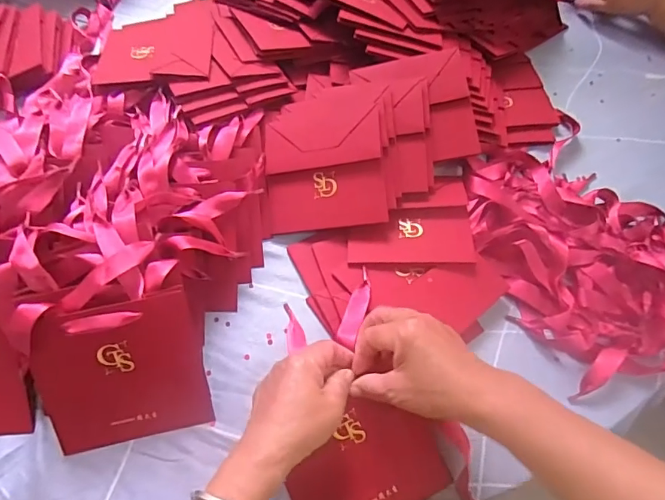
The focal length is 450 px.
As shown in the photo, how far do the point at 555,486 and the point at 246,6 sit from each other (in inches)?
27.17

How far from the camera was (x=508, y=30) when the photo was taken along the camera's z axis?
0.683 meters

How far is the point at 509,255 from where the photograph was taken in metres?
0.528

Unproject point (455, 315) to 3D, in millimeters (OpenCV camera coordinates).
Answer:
(132, 70, 484)

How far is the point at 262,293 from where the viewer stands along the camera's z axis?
51.1 centimetres

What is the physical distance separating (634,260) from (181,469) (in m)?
0.521

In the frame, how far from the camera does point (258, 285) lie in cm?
51.6

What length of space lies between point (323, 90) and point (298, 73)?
0.059m

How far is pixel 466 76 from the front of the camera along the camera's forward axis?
571mm

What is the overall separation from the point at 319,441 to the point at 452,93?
432 mm

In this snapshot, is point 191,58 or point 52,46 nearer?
point 191,58

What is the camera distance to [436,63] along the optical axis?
0.577m

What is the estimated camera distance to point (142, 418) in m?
0.434

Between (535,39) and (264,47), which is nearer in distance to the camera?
(264,47)

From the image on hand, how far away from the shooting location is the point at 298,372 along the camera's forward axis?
0.362m

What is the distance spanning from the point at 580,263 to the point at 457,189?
0.160 meters

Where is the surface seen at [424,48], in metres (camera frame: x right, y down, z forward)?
(0.121, -0.265, 0.598)

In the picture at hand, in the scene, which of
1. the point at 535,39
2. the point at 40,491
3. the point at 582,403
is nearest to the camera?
the point at 40,491

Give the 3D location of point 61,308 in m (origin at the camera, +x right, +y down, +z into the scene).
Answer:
(-0.233, 0.050, 0.391)

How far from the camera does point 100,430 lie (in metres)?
0.427

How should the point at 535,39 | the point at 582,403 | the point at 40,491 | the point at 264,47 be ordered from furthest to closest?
the point at 535,39 > the point at 264,47 > the point at 582,403 > the point at 40,491

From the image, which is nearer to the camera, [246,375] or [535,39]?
[246,375]

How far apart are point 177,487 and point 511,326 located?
371 millimetres
